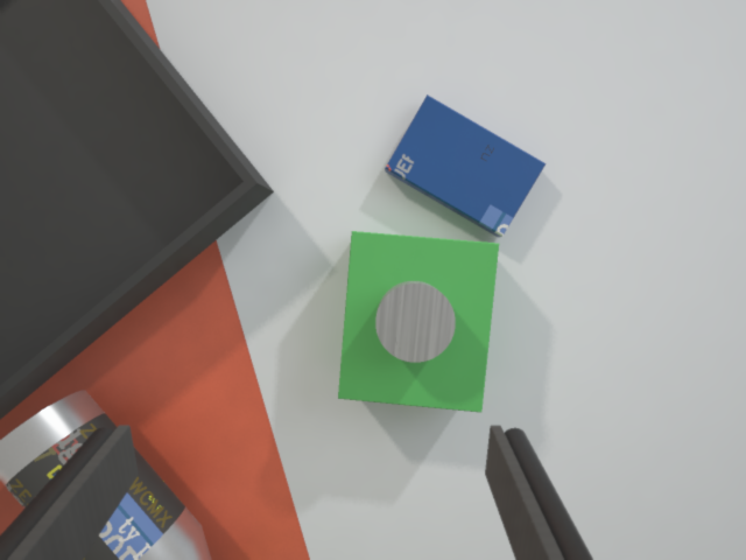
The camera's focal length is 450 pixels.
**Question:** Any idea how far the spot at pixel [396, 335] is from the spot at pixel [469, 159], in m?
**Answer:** 0.09 m

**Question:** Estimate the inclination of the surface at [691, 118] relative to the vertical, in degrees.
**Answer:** 90 degrees

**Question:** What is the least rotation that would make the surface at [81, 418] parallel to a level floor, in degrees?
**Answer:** 77 degrees

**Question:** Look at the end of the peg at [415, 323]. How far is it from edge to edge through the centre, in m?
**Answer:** 0.03 m

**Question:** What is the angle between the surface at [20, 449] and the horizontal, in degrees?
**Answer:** 15 degrees

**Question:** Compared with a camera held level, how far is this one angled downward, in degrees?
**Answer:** 86 degrees

